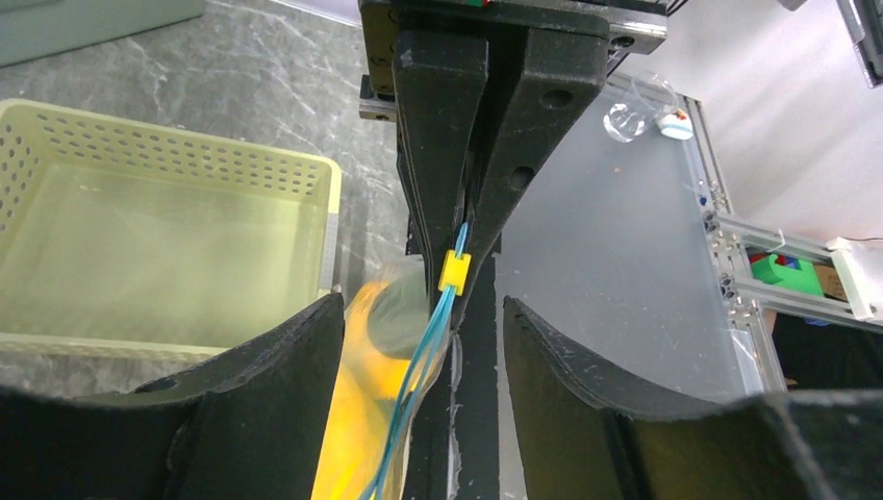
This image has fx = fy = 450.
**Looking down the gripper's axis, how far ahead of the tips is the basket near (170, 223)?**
23.4 cm.

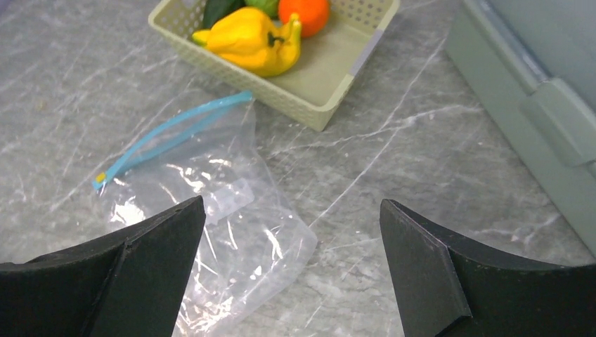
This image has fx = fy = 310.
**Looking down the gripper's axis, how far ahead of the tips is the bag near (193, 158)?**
21.2 cm.

